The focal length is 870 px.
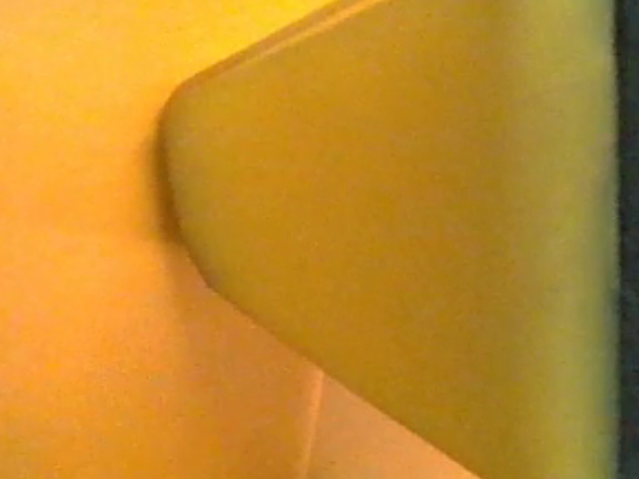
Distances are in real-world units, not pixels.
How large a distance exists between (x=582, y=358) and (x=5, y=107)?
0.044 metres

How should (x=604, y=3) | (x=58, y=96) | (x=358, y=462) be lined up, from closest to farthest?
(x=604, y=3) → (x=58, y=96) → (x=358, y=462)

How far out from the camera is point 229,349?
8.0cm

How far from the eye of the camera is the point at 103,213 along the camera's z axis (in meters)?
0.070

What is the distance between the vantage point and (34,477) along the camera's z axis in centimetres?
7.0

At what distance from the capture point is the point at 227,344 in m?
0.080

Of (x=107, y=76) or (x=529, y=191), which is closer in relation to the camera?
(x=529, y=191)

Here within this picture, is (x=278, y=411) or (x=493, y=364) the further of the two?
(x=278, y=411)

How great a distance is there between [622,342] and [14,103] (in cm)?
4.6

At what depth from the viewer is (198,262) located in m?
0.071

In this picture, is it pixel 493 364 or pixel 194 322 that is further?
pixel 194 322

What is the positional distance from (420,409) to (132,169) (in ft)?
0.103

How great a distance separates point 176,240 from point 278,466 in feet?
0.087

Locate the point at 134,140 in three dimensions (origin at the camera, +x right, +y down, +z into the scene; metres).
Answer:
(-0.015, -0.008, 0.071)

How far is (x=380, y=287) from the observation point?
0.181 ft

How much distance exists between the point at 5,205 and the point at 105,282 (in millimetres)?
11

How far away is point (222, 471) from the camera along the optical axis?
0.082 m

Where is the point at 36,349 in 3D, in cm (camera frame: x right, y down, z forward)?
(-2.2, 0.9, 6.8)

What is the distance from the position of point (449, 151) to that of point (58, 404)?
0.040 meters

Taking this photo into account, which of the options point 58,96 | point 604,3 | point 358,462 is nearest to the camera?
point 604,3

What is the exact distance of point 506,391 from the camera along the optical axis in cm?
5.0

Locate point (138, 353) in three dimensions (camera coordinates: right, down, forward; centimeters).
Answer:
(-1.5, 1.0, 7.4)

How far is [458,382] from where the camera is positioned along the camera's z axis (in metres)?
0.052
